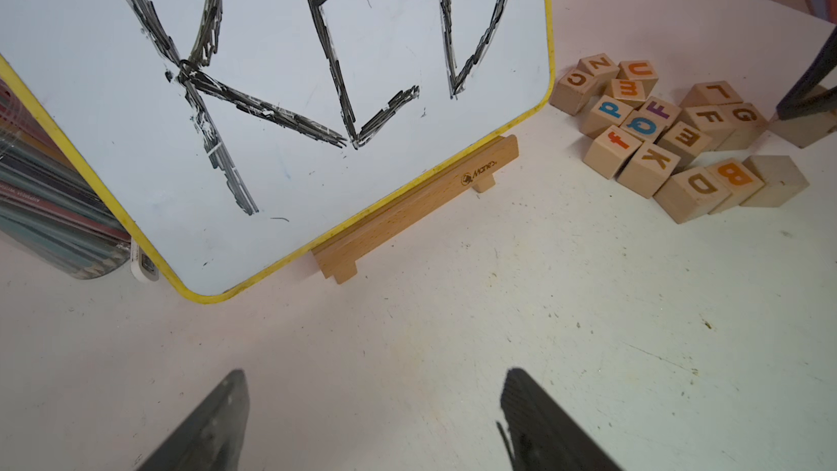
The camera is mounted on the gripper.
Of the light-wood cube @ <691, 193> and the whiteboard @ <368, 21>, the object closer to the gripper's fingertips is the whiteboard.
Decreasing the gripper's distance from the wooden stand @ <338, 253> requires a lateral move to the left.
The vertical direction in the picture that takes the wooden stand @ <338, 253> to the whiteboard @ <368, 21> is up.
